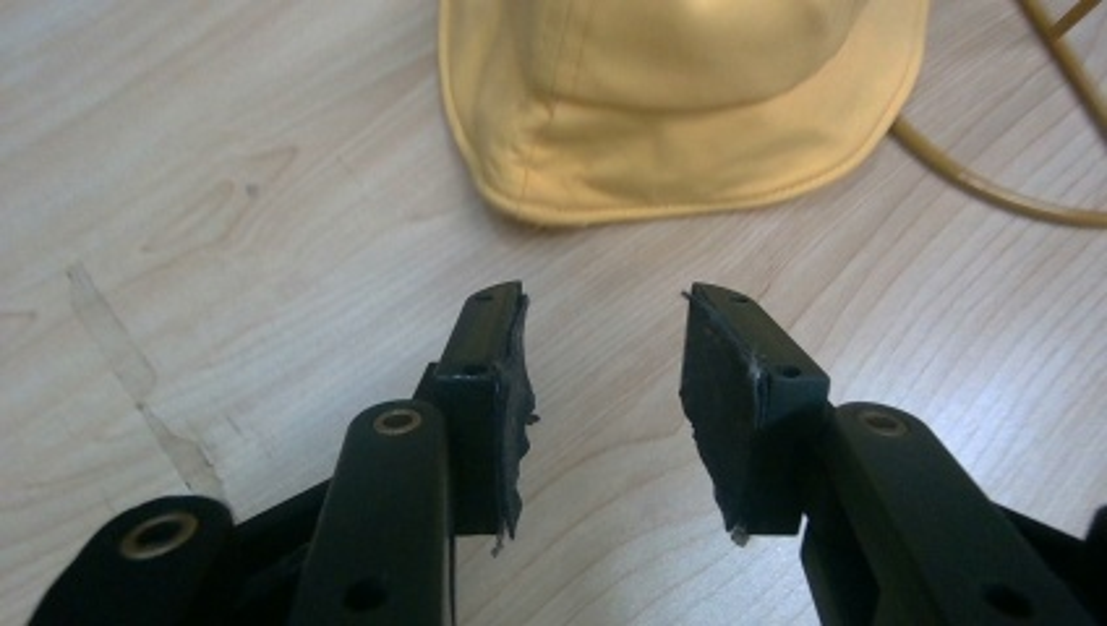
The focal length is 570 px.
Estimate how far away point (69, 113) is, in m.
0.211
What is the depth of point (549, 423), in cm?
17.6
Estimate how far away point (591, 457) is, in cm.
17.3
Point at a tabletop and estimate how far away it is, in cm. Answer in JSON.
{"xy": [238, 196], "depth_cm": 20.0}
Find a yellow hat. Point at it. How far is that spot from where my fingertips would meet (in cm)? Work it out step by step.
Where the fingertips would meet: pixel (604, 323), depth ≈ 11.2 cm
Yellow hat: pixel (680, 108), depth ≈ 16.0 cm
Ahead = object depth - fingertip depth = 16.0 - 11.2 = 4.8 cm
Right of the fingertips ≈ 2.6 cm
Down from the fingertips ≈ -6.0 cm
Total distance = √(ahead² + right² + down²) = √(4.8² + 2.6² + (-6.0)²) = 8.1 cm
